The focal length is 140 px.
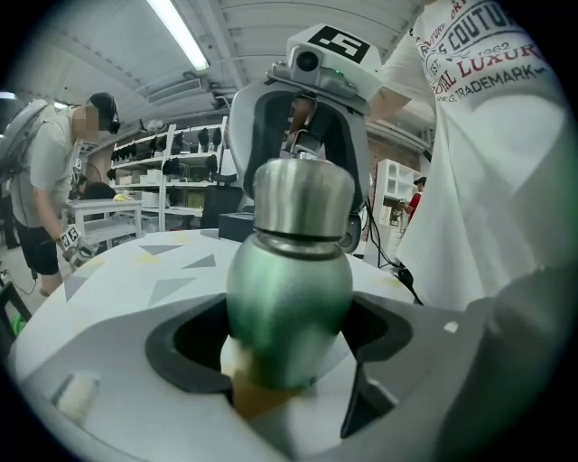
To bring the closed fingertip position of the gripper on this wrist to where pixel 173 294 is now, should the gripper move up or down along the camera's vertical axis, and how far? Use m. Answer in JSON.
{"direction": "down", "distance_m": 0.033}

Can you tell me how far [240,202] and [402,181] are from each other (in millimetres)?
2953

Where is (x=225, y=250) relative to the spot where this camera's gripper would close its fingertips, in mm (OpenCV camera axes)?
(-152, 3, 199)

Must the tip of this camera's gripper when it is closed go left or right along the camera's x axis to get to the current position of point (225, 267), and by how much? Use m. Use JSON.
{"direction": "left", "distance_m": 0.116}

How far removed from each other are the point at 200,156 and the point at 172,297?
2199 mm

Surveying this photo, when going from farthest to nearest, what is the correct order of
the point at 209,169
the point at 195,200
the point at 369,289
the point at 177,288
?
the point at 195,200, the point at 209,169, the point at 369,289, the point at 177,288

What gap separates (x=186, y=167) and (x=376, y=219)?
3.877m

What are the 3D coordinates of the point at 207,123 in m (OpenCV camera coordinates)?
(-1.624, -2.179, 2.199)

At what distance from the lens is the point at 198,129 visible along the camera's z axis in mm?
1601

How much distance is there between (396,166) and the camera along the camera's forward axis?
2.030 meters

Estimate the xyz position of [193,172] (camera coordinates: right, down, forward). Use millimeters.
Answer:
(-1821, -1086, 2313)

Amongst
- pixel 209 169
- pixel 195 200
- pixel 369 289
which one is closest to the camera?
pixel 369 289

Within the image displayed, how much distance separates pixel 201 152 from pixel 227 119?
634mm

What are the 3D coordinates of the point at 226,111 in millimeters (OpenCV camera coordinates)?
(-1167, -2305, 2090)

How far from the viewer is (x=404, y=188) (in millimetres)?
2196

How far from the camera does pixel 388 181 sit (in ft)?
7.044

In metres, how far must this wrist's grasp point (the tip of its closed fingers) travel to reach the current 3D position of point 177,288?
0.161

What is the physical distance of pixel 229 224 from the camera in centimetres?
37.7

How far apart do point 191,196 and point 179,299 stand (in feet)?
8.265

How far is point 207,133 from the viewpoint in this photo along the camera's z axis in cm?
160.8

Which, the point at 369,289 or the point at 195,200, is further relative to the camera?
the point at 195,200

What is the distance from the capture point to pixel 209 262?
0.787 ft

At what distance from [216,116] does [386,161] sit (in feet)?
11.364

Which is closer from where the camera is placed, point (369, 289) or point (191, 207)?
point (369, 289)

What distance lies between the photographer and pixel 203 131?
155.6cm

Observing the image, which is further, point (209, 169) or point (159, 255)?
point (209, 169)

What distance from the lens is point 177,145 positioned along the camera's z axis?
162.5cm
